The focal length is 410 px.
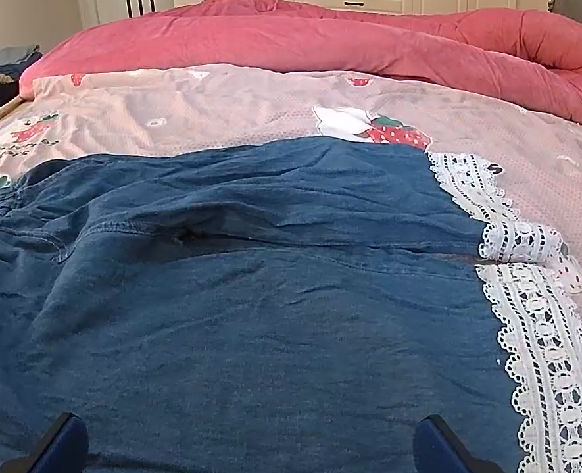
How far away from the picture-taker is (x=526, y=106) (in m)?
0.73

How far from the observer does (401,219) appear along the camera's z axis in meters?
0.27

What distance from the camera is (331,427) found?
0.17m

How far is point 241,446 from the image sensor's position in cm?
16.3

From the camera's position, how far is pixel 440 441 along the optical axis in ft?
0.29

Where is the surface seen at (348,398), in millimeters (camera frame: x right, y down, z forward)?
(29, 76, 181)

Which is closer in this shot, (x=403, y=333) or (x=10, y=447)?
(x=10, y=447)

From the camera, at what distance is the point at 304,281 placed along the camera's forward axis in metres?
0.24

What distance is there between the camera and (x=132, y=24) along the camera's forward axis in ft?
3.00

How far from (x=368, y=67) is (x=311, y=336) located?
0.66 metres

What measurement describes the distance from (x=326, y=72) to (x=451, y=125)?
28.2 centimetres

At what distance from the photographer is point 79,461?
0.09 meters

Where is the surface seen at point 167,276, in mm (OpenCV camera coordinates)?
(-80, 25, 253)

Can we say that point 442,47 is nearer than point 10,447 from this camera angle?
No

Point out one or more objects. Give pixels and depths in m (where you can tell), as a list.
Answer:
- pink quilt [320,39]: 0.729 m
- white lace hems [544,373]

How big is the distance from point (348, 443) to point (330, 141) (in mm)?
297

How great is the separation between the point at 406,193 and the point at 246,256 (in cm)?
14.2

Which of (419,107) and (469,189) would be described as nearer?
(469,189)
